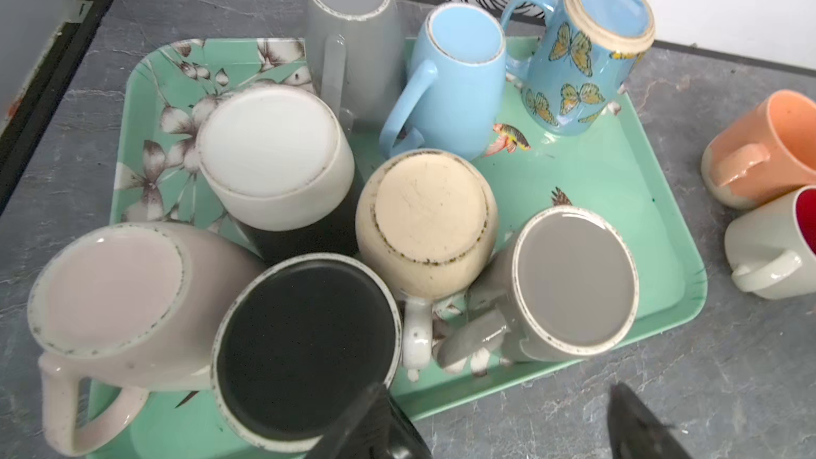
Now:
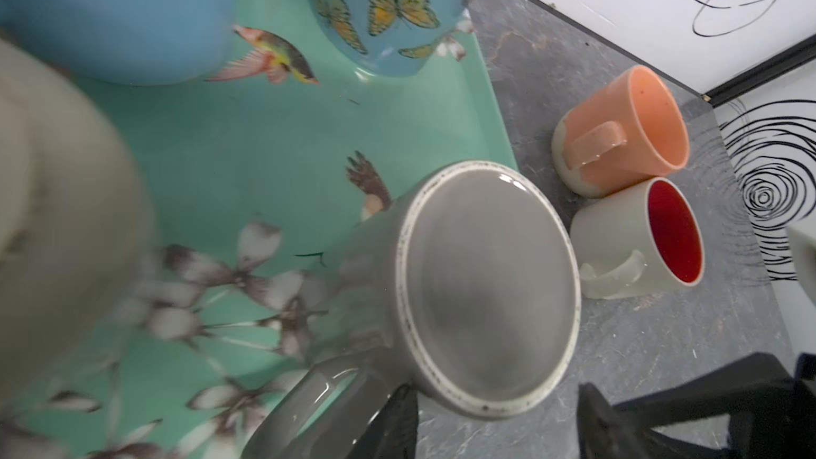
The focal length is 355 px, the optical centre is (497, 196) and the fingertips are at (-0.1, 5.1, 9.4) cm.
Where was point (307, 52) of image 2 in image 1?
[523, 131]
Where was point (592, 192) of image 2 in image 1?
[743, 204]
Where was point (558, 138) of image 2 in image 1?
[706, 161]
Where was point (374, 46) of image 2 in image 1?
[563, 120]
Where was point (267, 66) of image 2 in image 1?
[506, 143]
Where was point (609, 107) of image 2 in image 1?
[749, 131]
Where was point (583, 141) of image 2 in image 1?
[727, 162]
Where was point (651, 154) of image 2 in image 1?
[796, 166]
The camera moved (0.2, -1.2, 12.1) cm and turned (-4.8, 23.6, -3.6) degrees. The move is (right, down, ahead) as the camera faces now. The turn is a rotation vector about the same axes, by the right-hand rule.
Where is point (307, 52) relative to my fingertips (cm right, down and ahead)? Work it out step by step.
Same point in image 1: (523, 131)
Lens distortion: small
Corrected for the turn = (523, 131) rotated by (4.8, -23.6, 3.6) degrees = (376, 92)
Disparity in x = 376 - 307 = 69 px
Pixels from centre = 376 - 497 = -121 px
Depth = (focal length × move right - pixels from centre × move ahead) / disparity = (355 × 0.2 - (-121) × 12.1) / 69 = (71 - (-1464.1)) / 69 = 1535.1 / 69 = 22.2 cm
Right of the camera ≈ -11.9 cm
Down from the camera ≈ -8.4 cm
Offset = (right, down, depth) - fingertips = (-11.9, -8.4, 22.2) - (-0.1, 5.1, 9.4) = (-11.8, -13.5, 12.8) cm
Would closing now pinch that exact spot? no
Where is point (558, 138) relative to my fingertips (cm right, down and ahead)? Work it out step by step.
Same point in image 1: (706, 161)
Lens distortion: small
Corrected for the turn = (706, 161) rotated by (4.8, -23.6, 3.6) degrees = (543, 144)
Disparity in x = 543 - 558 = -15 px
Pixels from centre = 543 - 497 = 46 px
Depth = (focal length × move right - pixels from centre × move ahead) / disparity = (355 × 0.2 - 46 × 12.1) / (-15) = (71 - 556.6) / (-15) = -485.6 / (-15) = 32.4 cm
Right of the camera ≈ 5.5 cm
Down from the camera ≈ -4.9 cm
Offset = (right, down, depth) - fingertips = (5.5, -4.9, 32.4) - (-0.1, 5.1, 9.4) = (5.6, -10.0, 23.0) cm
Would closing now pinch that exact spot? no
